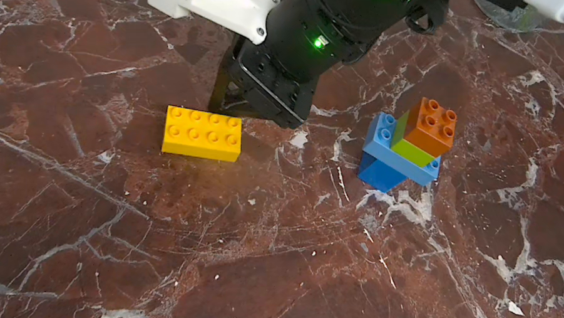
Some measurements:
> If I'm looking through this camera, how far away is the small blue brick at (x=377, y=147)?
About 36.2 centimetres from the camera.
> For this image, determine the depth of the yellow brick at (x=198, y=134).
The camera is 34.7 centimetres from the yellow brick at (x=198, y=134).
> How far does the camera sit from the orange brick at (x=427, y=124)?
The depth is 32.7 centimetres.
